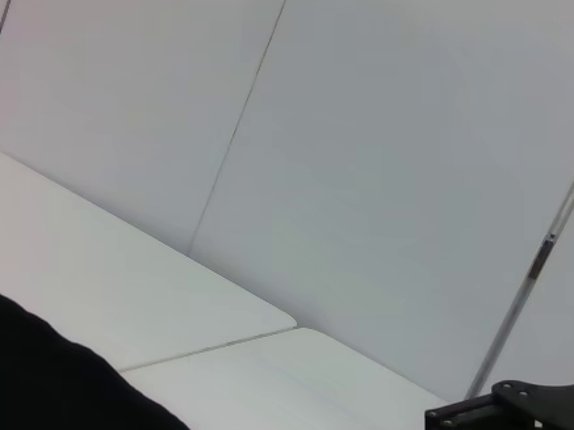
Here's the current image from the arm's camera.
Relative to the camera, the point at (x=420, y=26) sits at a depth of 85.8 cm.
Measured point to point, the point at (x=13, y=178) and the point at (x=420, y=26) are 51.6 cm apart.
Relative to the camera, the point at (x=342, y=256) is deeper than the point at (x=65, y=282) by 17.7 cm.
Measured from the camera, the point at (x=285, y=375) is 71.5 cm away.
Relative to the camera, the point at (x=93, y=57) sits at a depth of 101.3 cm.
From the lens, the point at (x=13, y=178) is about 98.5 cm away.
